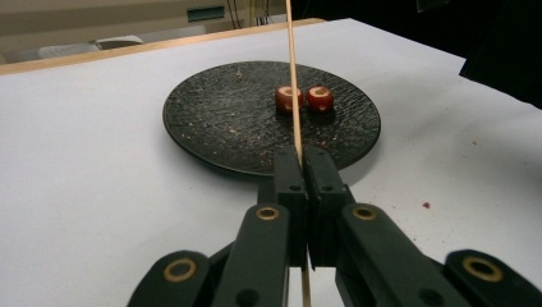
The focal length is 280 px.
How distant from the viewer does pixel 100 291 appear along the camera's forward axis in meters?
0.15

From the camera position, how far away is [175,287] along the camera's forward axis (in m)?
0.05

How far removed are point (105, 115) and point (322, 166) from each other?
272 millimetres

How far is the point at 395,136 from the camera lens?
0.940ft

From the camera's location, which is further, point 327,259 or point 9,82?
point 9,82

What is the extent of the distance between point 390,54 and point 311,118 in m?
0.27

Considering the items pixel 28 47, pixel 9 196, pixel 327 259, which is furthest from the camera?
pixel 28 47

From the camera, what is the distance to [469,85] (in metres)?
0.39

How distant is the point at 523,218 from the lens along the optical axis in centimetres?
21.0

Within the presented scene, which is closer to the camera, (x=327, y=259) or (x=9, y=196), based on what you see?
(x=327, y=259)

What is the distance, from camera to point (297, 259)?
8.0 cm

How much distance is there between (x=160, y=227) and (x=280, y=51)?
34.7 cm

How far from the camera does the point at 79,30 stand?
1162mm

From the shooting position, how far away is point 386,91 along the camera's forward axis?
36.3cm

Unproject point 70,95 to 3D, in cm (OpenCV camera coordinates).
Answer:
(-22.5, -6.6, 30.9)

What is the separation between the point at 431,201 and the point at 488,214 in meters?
0.04

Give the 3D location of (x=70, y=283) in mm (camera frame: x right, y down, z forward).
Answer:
(-114, 74, 156)

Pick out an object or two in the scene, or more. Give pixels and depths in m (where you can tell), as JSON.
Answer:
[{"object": "plate", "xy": [217, 120], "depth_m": 0.268}, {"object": "skewer", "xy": [293, 77]}]
